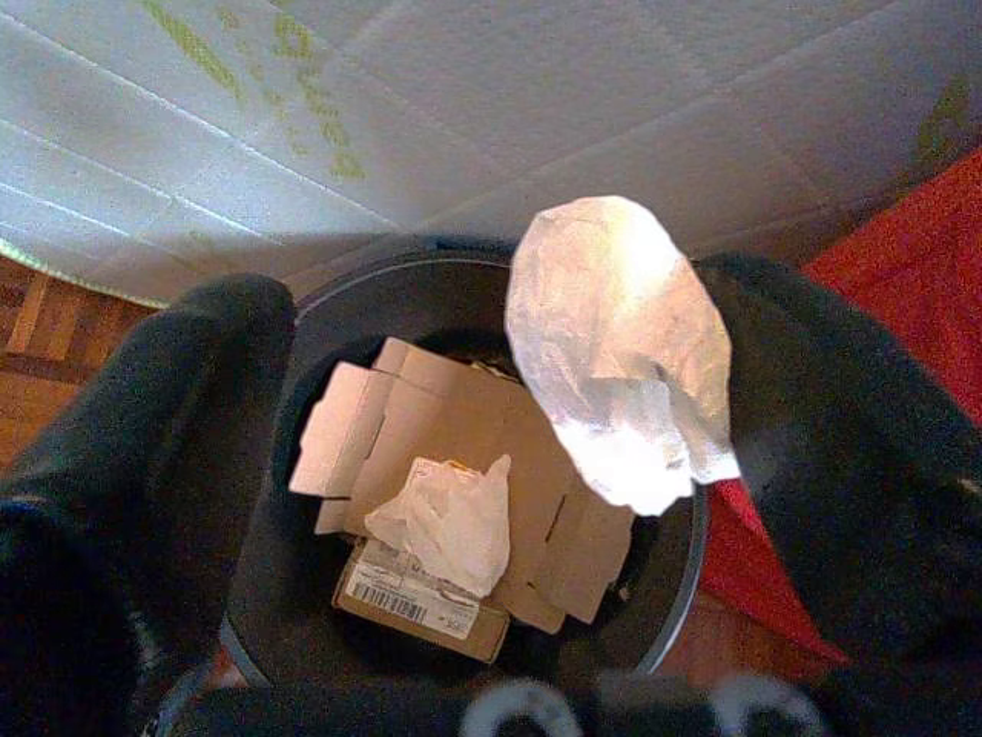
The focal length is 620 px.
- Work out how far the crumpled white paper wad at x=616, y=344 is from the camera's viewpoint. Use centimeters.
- 8.7 centimeters
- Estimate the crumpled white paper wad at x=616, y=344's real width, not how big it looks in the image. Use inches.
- 1.3 inches
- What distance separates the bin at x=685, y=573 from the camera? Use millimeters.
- 341 millimeters
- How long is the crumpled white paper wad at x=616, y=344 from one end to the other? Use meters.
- 0.050 meters
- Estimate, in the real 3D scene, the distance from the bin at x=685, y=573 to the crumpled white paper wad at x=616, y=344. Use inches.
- 11.5 inches
